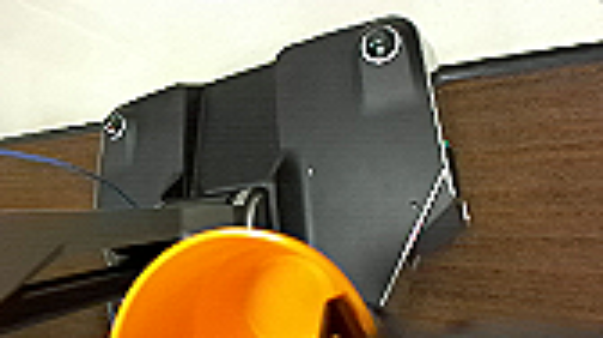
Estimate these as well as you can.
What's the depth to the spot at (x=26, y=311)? Roughly 21.7 centimeters
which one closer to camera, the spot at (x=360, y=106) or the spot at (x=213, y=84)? The spot at (x=360, y=106)
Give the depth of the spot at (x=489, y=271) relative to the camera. Roughly 60.3 centimeters
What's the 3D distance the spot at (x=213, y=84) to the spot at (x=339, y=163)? Roughly 33.3 centimeters
